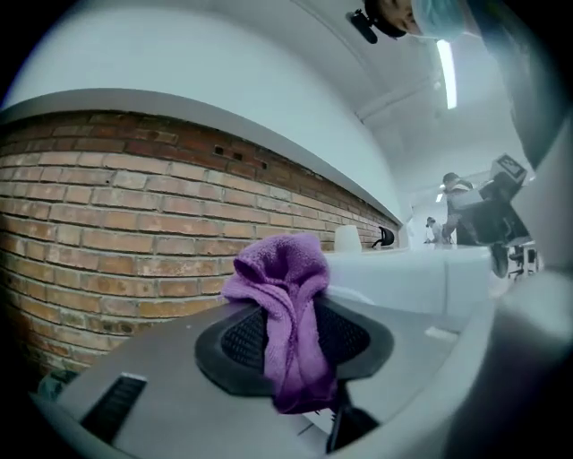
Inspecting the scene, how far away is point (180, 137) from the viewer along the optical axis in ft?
1.115

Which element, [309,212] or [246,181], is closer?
[246,181]

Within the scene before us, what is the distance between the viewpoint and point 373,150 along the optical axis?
1.542 meters

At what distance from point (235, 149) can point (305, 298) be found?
569 mm

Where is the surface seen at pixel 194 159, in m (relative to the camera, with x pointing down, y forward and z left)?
(-0.237, 0.372, 0.314)

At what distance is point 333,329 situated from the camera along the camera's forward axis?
0.076 metres

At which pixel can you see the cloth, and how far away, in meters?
(289, 314), 0.091 meters

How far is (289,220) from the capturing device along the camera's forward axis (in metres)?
0.587

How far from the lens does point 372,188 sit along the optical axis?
105.6 cm

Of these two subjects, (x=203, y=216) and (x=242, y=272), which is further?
(x=203, y=216)

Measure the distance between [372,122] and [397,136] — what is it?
769 mm

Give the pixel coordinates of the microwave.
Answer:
(404, 278)

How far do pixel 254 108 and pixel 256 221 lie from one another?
0.423 metres

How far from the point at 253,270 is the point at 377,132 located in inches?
121.70

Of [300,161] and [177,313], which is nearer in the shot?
[177,313]

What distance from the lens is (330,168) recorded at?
649 millimetres

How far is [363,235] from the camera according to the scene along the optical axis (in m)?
1.091

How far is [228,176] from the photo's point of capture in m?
0.444

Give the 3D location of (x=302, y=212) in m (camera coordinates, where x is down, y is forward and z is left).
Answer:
(-0.079, 0.644, -0.067)
